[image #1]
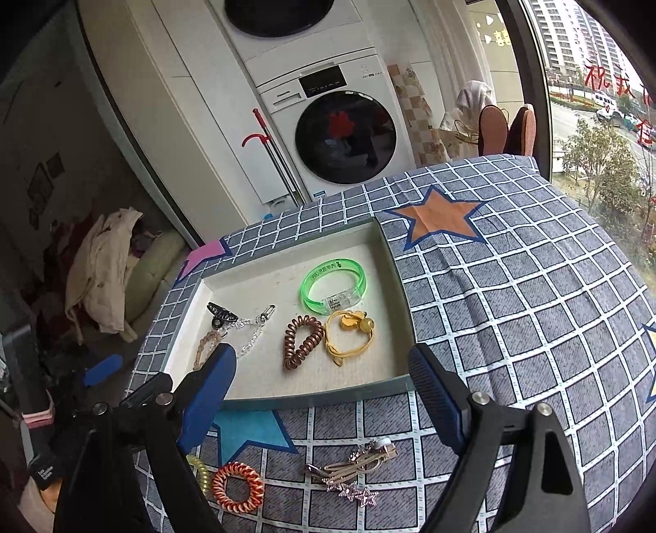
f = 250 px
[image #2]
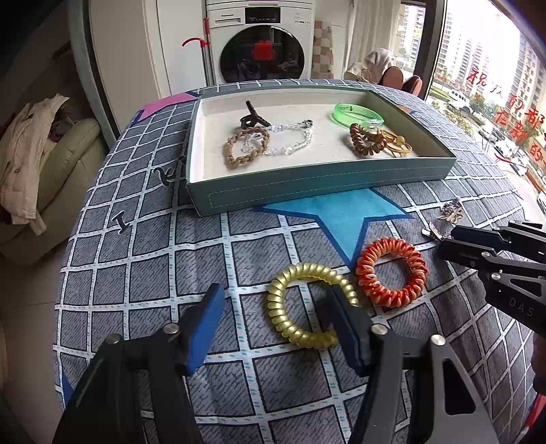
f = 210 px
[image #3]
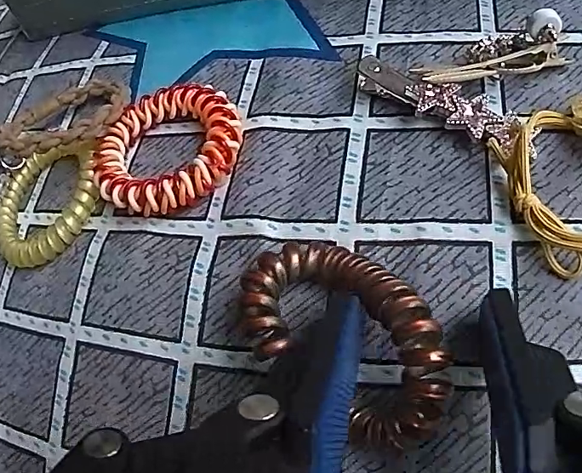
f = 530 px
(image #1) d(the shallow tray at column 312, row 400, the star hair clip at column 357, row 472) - 2.7 in
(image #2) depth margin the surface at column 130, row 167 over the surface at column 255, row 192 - 2.4 in
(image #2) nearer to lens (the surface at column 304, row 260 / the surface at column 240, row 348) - The surface at column 240, row 348
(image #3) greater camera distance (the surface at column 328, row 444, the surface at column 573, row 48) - The surface at column 573, row 48
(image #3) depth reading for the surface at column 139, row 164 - 7.2 in
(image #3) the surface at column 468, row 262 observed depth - 5.2 in
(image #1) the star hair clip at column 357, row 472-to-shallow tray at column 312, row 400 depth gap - 1.6 in
